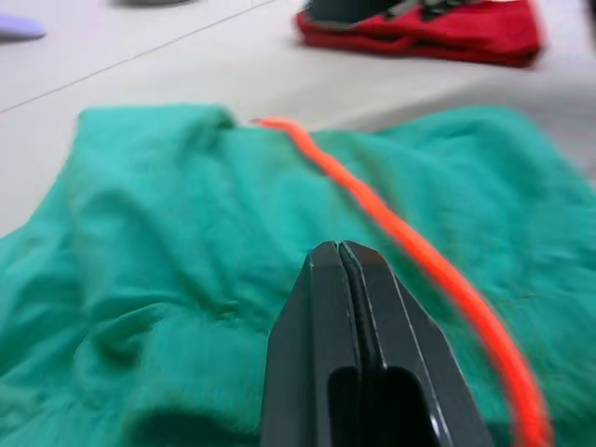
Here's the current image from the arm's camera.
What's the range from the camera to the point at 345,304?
2.6in
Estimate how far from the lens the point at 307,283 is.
2.8in
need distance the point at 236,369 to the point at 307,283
1.1in
